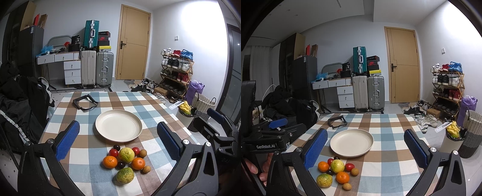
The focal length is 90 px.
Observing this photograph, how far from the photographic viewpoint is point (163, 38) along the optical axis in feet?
6.082

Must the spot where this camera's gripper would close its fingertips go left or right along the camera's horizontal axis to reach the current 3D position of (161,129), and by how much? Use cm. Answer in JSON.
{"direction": "right", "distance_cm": 5.3}

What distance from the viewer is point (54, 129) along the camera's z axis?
0.309m

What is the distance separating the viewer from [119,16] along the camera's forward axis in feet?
5.825

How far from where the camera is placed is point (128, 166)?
0.220 meters

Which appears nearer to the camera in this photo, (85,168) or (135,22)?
(85,168)

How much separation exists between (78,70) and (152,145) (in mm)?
1774

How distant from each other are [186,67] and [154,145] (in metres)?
1.495

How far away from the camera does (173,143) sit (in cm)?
6.8

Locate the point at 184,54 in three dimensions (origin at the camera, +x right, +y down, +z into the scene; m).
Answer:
(1.177, -0.716, 1.219)

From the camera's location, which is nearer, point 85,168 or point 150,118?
point 85,168

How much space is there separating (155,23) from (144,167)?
309.4 centimetres

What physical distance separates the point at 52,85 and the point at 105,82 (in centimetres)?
133.4

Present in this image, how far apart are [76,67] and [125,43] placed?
1.401m

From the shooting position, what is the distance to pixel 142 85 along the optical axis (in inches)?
84.87

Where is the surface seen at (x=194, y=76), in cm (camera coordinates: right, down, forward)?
(141.0, -32.8, 125.1)

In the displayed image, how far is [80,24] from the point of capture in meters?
1.618

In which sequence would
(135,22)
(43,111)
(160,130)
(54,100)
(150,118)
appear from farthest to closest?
(135,22), (54,100), (43,111), (150,118), (160,130)

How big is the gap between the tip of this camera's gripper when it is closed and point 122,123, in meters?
0.294

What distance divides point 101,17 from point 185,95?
251.4 centimetres

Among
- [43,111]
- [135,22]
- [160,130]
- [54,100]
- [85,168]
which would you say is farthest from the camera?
[135,22]

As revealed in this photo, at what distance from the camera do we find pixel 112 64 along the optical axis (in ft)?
5.941

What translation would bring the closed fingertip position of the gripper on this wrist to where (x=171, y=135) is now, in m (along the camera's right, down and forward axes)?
(0.055, 0.008, -0.053)

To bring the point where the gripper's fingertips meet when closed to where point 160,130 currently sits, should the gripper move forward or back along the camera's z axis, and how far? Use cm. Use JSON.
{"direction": "back", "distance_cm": 3.2}

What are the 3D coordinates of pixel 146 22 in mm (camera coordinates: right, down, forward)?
(829, -2103, 2023)

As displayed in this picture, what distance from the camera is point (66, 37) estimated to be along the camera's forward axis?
160.6cm

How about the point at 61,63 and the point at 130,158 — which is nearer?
the point at 130,158
